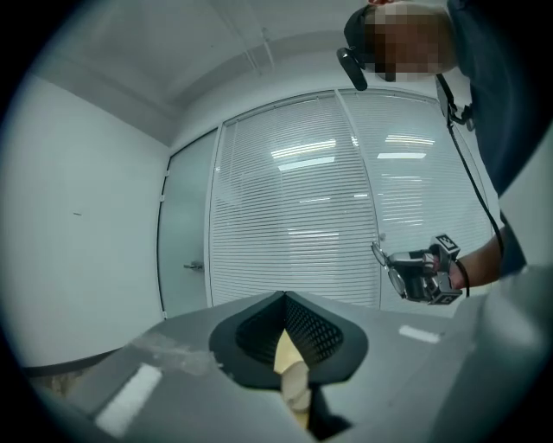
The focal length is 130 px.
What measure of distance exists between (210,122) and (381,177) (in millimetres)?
1668

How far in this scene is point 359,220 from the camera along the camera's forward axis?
0.645m

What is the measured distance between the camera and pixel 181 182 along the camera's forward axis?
115.8cm

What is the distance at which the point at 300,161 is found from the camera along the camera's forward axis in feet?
2.616

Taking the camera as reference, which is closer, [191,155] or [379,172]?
[379,172]

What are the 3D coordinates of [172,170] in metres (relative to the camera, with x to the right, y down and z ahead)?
(-1.302, -0.632, 1.277)

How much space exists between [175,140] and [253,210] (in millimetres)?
1710

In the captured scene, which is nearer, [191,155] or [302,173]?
[302,173]

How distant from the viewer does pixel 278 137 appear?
0.879 metres

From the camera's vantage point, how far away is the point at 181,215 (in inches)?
42.30

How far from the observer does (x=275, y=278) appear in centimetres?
72.8

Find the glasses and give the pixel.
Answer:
(397,282)

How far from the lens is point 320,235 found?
0.696 meters

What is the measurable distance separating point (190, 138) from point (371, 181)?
5.946ft

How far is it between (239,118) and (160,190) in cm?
125.0

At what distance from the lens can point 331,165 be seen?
733mm

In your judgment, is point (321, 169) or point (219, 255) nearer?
point (321, 169)

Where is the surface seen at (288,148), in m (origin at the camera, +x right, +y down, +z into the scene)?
(0.066, -0.518, 0.839)
